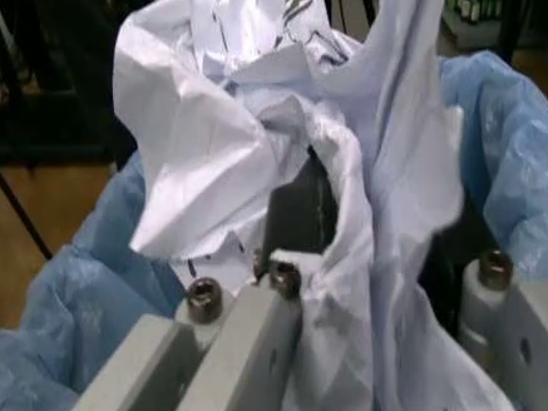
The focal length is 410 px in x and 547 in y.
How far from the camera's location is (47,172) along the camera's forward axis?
1884 millimetres

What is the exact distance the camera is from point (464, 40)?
2380mm

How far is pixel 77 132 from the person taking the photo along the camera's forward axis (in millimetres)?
1917

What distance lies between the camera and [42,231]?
64.07 inches

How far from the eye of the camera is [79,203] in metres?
1.718

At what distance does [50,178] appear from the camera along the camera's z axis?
185.2 centimetres

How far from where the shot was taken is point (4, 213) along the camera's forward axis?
172.1 centimetres

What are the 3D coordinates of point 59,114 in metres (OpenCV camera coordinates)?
(-1.016, -0.329, 2.038)

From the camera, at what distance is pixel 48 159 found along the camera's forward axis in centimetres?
188.1

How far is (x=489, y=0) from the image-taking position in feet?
7.707
